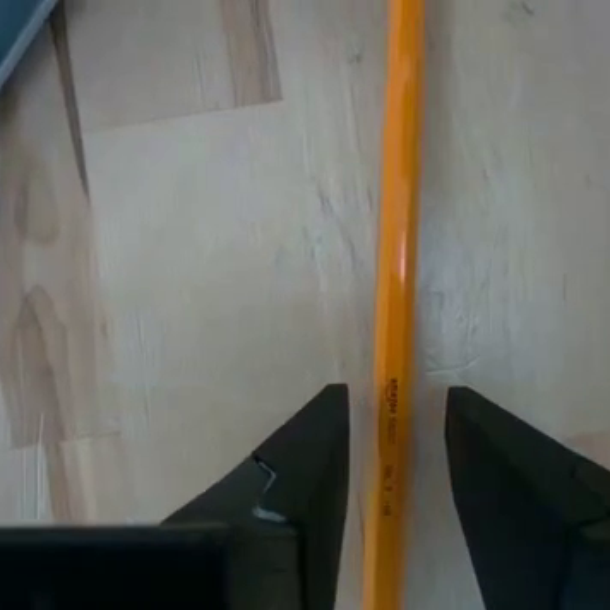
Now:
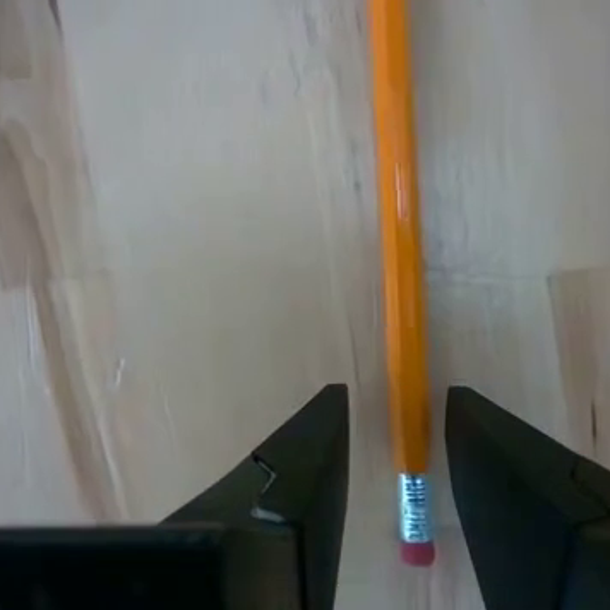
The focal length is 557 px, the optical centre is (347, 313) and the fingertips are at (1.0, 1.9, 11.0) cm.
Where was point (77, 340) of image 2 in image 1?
[86, 500]
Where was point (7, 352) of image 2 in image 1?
[14, 511]
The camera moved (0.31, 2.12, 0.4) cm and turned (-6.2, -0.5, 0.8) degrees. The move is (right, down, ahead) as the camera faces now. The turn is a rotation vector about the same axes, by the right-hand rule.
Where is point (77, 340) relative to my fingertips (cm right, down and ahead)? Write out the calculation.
Same point in image 1: (86, 500)
Lens distortion: small
With the camera's turn undone = (86, 500) rotated by (6.2, 0.5, -0.8) degrees = (102, 438)
Shift in y = 438 - 340 = 98 px
Pixels from centre = 438 - 313 = 125 px
Depth = (focal length · move down - pixels from centre · move ahead) / shift = (557 · 2.12 - 125 · 0.4) / 98 = (1180.84 - 50) / 98 = 1130.84 / 98 = 11.5 cm
Right of the camera = (x - centre x) · depth / focal length = (77 - 347) · 11.5 / 557 = -5.6 cm
Down from the camera = (y - centre y) · depth / focal length = (340 - 313) · 11.5 / 557 = 0.6 cm
From the fingertips = (right, down, depth) - fingertips = (-5.6, 0.6, 11.5) - (1.0, 1.9, 11.0) = (-6.6, -1.3, 0.5) cm
Would closing now pinch that exact spot? no
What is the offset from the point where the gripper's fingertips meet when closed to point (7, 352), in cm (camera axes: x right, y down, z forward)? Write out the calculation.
Same point in image 1: (14, 511)
Lens distortion: small
With the camera's turn undone = (14, 511) rotated by (6.2, 0.5, -0.8) degrees = (33, 449)
Shift in y = 449 - 352 = 97 px
Pixels from centre = 449 - 313 = 136 px
Depth = (focal length · move down - pixels from centre · move ahead) / shift = (557 · 2.12 - 136 · 0.4) / 97 = (1180.84 - 54.4) / 97 = 1126.44 / 97 = 11.6 cm
Right of the camera = (x - centre x) · depth / focal length = (7 - 347) · 11.6 / 557 = -7.1 cm
Down from the camera = (y - centre y) · depth / focal length = (352 - 313) · 11.6 / 557 = 0.8 cm
From the fingertips = (right, down, depth) - fingertips = (-7.1, 0.8, 11.6) - (1.0, 1.9, 11.0) = (-8.1, -1.1, 0.6) cm
Would closing now pinch that exact spot? no
